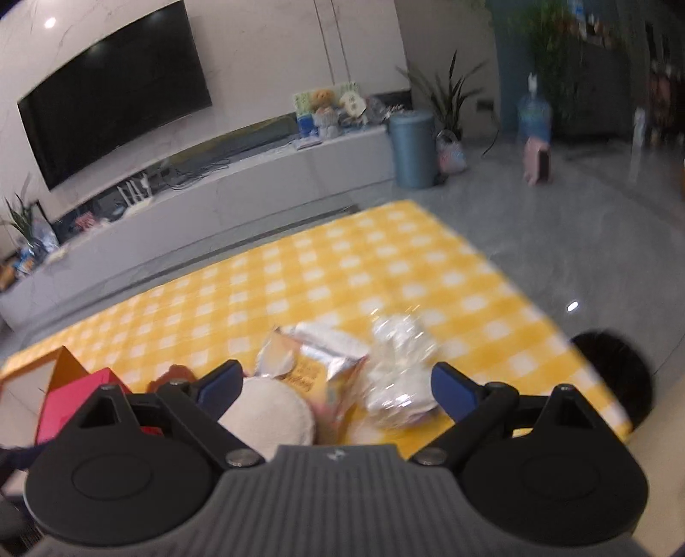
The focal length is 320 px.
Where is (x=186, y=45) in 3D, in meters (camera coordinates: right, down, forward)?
(-0.797, -1.259, 1.140)

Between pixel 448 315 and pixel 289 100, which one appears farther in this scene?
pixel 289 100

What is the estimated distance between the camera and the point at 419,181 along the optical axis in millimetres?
1587

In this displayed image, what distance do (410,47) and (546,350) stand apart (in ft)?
6.576

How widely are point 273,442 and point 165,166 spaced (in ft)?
6.174

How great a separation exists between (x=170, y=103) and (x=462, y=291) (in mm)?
1717

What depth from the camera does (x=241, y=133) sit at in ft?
5.382

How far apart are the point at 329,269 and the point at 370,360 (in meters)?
0.221

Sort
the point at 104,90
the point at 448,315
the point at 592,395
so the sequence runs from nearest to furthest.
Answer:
the point at 592,395, the point at 448,315, the point at 104,90

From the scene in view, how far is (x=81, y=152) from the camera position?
49.51 inches

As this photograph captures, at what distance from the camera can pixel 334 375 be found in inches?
11.16

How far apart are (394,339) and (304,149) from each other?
60.10 inches

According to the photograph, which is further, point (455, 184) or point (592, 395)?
point (455, 184)

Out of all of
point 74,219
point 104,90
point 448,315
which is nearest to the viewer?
point 448,315

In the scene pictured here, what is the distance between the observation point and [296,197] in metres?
1.684

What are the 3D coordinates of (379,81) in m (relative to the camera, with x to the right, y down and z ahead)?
(0.231, -1.257, 1.627)

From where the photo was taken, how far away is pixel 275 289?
475 millimetres

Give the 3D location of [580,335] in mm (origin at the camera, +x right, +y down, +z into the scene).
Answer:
(450, 86, 473)

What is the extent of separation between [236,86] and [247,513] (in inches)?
75.15

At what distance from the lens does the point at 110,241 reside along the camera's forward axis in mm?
1486

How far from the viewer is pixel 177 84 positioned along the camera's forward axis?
4.131ft

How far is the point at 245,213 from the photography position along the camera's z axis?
165.5 centimetres

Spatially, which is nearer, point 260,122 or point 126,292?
point 126,292
